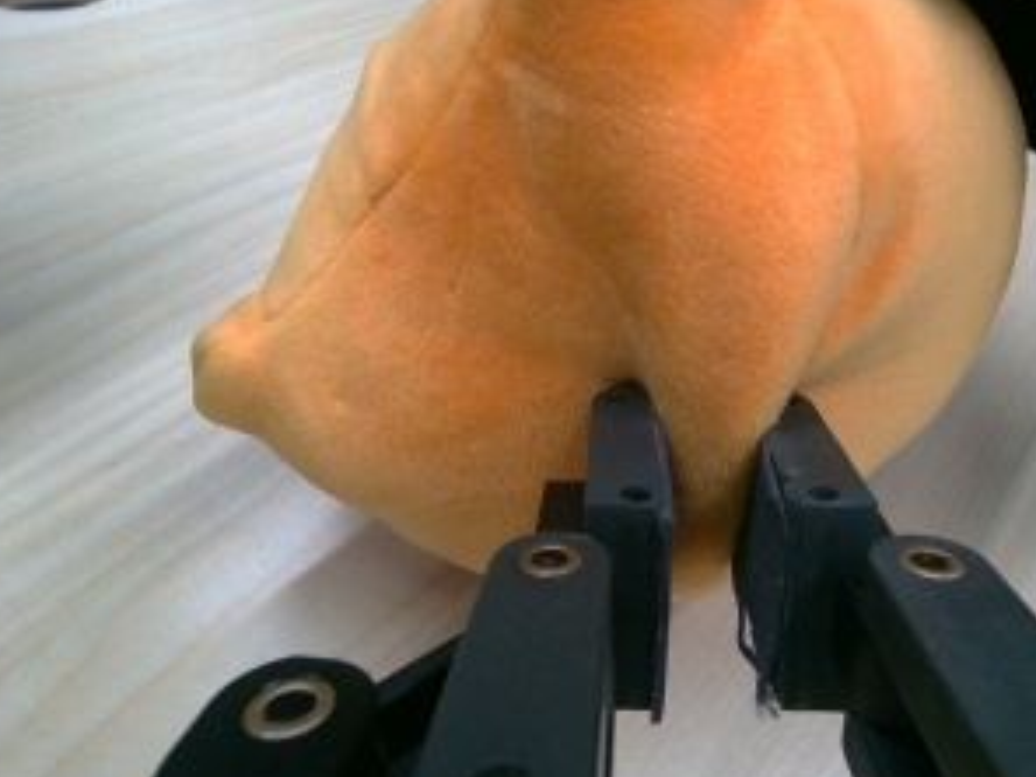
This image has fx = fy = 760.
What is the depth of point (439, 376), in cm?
10.2
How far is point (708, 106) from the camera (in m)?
0.083
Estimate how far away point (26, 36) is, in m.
0.260
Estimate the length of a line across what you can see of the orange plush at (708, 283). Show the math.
Actual size ≈ 10.8 cm
Edge pixels: (364, 74), (929, 418)
Size in pixels = √((929 − 364)² + (418 − 74)²) = 661 px
